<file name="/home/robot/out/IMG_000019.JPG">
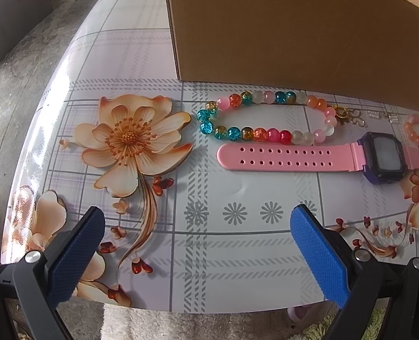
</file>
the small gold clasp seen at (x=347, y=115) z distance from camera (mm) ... 173
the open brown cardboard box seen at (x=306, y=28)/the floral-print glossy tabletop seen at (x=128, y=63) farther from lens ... floral-print glossy tabletop
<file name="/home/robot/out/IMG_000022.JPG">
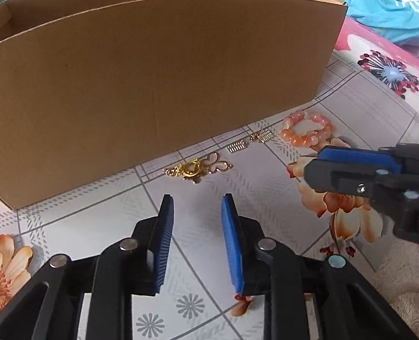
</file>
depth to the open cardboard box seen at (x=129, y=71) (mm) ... 101
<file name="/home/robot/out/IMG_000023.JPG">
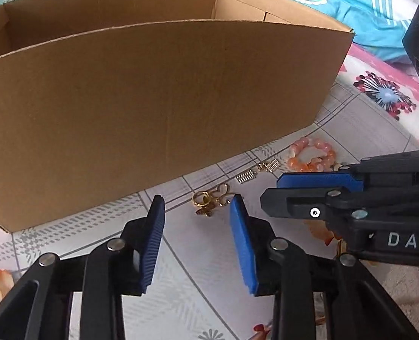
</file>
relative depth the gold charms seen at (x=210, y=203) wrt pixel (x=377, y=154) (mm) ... -55
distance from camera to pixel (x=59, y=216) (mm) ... 129
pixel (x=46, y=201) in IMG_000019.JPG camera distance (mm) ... 139
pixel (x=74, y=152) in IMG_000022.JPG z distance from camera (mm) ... 121
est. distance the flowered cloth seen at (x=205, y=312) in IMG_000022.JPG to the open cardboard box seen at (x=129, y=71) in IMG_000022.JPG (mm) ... 134
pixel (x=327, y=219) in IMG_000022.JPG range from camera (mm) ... 151
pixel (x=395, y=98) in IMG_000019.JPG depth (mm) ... 174
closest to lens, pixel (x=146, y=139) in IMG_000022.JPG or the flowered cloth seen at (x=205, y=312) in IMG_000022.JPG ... flowered cloth seen at (x=205, y=312) in IMG_000022.JPG
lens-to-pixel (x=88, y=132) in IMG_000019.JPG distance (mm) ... 161
